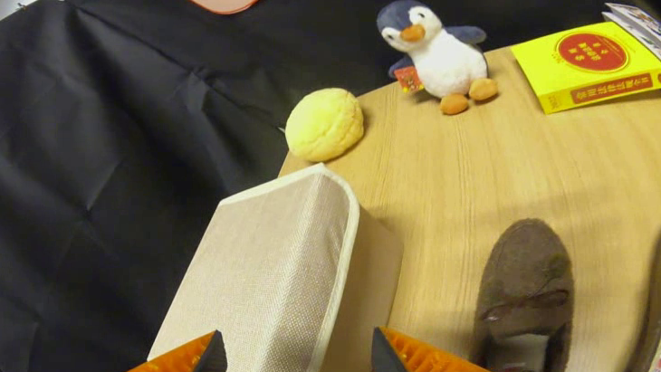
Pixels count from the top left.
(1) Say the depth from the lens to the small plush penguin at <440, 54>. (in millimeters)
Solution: 406 mm
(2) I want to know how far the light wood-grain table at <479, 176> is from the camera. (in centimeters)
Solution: 36.1 cm
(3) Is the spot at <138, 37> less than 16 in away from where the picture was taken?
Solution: No
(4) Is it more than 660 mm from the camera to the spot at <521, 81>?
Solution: No
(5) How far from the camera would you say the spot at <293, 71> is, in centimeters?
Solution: 86.4 cm
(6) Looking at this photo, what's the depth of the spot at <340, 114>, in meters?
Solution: 0.523 m
